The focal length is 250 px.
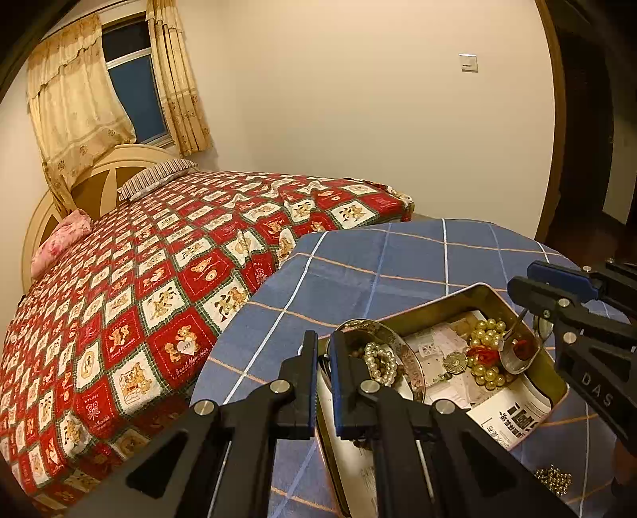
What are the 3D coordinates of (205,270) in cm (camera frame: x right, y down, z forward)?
(-19.3, -0.6, 37.7)

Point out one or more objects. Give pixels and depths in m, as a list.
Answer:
- blue-checked counter [358,263]: 0.327 m
- bed [159,279]: 0.382 m
- tin [477,297]: 0.223 m

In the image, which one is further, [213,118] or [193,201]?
[213,118]

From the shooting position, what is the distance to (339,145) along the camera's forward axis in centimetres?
153.2

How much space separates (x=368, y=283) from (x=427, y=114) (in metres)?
1.224

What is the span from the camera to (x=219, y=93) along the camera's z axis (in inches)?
66.57

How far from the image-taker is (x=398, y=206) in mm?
527

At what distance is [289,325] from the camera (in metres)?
0.270

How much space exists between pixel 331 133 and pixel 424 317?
5.405 ft

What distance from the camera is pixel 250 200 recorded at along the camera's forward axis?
0.633 meters

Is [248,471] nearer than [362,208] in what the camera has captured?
Yes

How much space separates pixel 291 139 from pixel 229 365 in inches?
76.97

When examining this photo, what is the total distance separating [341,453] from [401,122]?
147.2 cm

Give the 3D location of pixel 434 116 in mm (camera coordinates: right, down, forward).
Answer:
(599, -831, 991)

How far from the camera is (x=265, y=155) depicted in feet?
6.890

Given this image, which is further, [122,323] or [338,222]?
[338,222]

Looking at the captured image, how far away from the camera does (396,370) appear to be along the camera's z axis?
0.650 ft

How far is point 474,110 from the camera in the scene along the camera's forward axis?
2.689 ft
